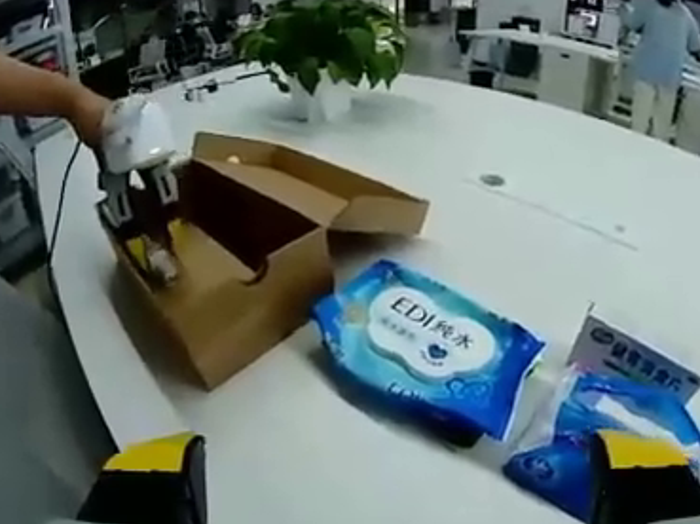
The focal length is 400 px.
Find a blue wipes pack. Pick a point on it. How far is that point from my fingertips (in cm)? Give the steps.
Where the fingertips would meet: at (428, 428), depth ~ 12.8 cm
Blue wipes pack: at (406, 336), depth ~ 31.1 cm
Forward = object depth - fingertip depth = 31.1 - 12.8 = 18.3 cm
Right of the fingertips ~ -0.2 cm
Down from the fingertips ~ 0.1 cm
Total distance = sqrt(forward**2 + right**2 + down**2) = sqrt(18.3**2 + (-0.2)**2 + 0.1**2) = 18.3 cm
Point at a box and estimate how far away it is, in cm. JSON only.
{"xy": [260, 204], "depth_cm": 40.5}
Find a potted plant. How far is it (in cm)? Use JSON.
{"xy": [319, 48], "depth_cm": 71.2}
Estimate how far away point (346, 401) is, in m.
0.306
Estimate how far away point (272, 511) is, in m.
0.229
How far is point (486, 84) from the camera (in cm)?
379.9
